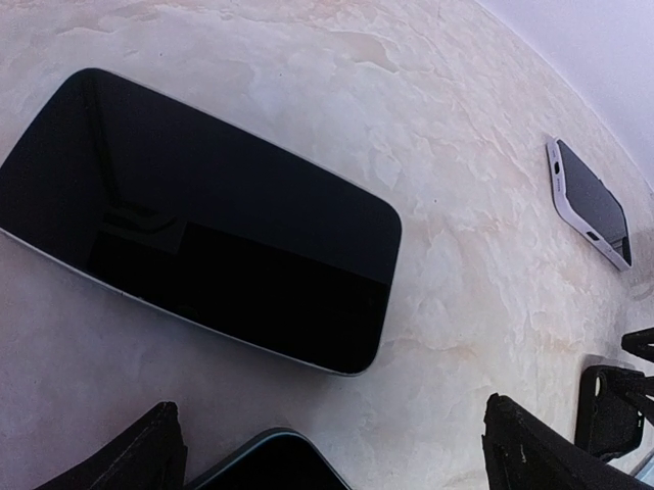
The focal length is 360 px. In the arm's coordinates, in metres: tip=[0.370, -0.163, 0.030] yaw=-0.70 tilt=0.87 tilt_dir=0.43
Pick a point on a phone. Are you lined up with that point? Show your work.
Phone: pixel (194, 219)
Spot straight below the gripper: (299, 412)
Gap right in the image ~ -0.040 m
Gap up in the image ~ 0.061 m
Image right, in the arm's axes = (cos(yaw), sin(yaw)) = (cos(-0.70), sin(-0.70)) = (0.765, -0.644)
Image up, in the arm's axes = (-sin(yaw), cos(yaw)) = (0.644, 0.765)
Move = gap right * image right + gap up * image up = -0.040 * (0.765, -0.644) + 0.061 * (0.644, 0.765) = (0.009, 0.072) m
New position = tip + move = (0.370, -0.163) + (0.009, 0.072) = (0.379, -0.091) m
Distance to move = sqrt(0.009**2 + 0.072**2) = 0.073 m
Lined up (within 0.02 m)? 0.073 >= 0.02, so no
